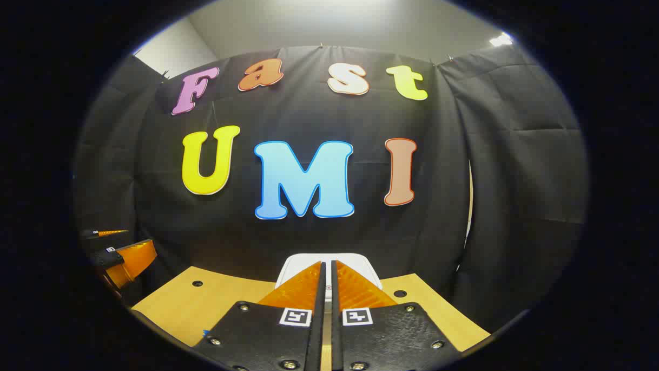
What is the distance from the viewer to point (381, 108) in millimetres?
624

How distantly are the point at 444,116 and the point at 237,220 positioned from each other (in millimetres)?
1016

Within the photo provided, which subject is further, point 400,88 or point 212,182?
point 400,88

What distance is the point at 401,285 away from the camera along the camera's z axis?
0.566 metres

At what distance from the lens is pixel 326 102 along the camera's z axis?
60.5cm

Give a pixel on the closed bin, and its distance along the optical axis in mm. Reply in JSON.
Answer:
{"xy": [361, 262], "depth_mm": 349}

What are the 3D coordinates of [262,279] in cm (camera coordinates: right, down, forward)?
(-28.2, 44.5, 58.8)

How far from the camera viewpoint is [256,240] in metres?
0.572

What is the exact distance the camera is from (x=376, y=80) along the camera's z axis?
63.9 centimetres

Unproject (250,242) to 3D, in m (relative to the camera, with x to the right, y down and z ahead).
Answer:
(-0.297, 0.242, 0.571)

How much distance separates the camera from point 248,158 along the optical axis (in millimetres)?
564

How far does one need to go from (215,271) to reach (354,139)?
887 mm

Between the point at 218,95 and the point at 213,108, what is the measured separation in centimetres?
8.6

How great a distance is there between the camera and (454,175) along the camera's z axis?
0.604 metres

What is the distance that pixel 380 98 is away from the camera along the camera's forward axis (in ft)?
2.064

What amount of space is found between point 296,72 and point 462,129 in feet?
2.644

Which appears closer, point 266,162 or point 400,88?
point 266,162

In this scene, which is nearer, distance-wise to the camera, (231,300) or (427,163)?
(231,300)
